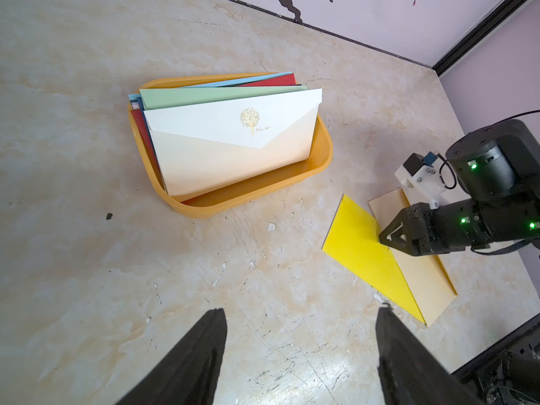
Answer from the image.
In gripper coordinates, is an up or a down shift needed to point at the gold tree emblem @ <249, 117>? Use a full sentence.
In the tool frame, the vertical direction toward the gold tree emblem @ <249, 117> is up.
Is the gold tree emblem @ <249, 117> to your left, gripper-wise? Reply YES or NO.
YES
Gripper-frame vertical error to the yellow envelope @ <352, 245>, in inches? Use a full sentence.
In the tool frame, the vertical correction needed to align with the yellow envelope @ <352, 245> is 6.1 inches down.
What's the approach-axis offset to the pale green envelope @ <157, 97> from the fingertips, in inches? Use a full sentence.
Projected onto the approach axis, the distance from the fingertips to the pale green envelope @ <157, 97> comes to 7.4 inches.
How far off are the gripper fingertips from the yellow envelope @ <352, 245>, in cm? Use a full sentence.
The distance separating the yellow envelope @ <352, 245> from the fingertips is 30.1 centimeters.
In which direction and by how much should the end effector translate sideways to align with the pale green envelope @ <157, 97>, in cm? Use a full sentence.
The side-to-side move that centers the gripper on the pale green envelope @ <157, 97> is 14.2 centimeters left.
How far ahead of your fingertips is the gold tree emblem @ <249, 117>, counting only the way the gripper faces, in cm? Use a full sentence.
In the gripper's forward direction, the gap from the tips to the gold tree emblem @ <249, 117> measures 21.8 centimeters.
